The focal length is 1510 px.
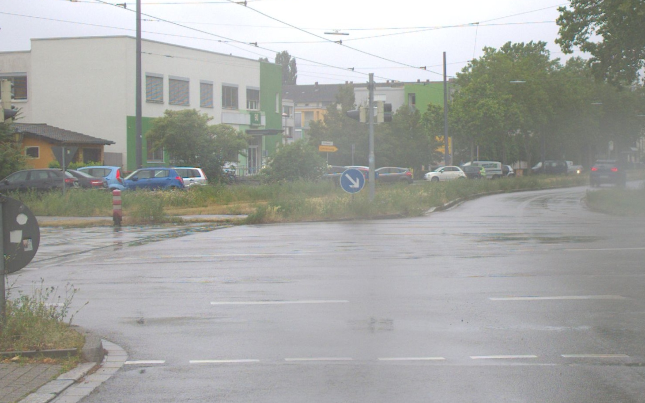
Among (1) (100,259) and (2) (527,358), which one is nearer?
(2) (527,358)

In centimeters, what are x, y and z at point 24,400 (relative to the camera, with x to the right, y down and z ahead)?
(-184, 122, 937)

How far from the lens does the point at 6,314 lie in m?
11.8

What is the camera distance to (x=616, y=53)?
191 feet

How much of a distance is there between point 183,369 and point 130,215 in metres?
30.9

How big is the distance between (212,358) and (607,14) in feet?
157

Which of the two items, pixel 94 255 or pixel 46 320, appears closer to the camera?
pixel 46 320

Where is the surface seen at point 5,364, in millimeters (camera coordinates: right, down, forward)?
(-2236, 1144, 10729)

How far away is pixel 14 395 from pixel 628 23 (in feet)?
165

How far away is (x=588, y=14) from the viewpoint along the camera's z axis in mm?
55448

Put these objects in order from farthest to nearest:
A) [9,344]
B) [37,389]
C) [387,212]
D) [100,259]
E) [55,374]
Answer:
[387,212] → [100,259] → [9,344] → [55,374] → [37,389]

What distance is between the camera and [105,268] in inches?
790

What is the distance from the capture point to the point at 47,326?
464 inches

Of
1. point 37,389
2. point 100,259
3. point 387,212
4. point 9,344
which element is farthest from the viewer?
point 387,212

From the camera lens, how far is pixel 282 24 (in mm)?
36064

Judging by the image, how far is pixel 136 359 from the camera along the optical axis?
11.3m

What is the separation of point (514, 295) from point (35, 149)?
5451cm

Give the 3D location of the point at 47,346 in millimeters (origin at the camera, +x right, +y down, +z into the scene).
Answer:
(-1975, 1031, 10890)

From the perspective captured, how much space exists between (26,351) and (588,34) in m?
46.5

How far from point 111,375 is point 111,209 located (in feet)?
103

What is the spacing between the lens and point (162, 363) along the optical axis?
1093 centimetres

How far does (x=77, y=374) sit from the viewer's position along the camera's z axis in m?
10.5

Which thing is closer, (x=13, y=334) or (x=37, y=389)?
(x=37, y=389)
